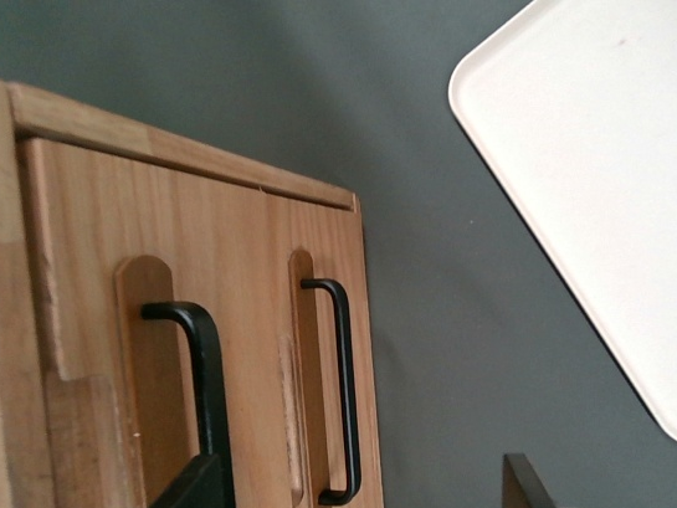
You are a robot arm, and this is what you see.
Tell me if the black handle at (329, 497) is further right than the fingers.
no

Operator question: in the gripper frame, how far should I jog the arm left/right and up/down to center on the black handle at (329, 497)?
left: 0.034 meters; down: 0.119 meters

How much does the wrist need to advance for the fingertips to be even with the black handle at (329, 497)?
0.185 meters

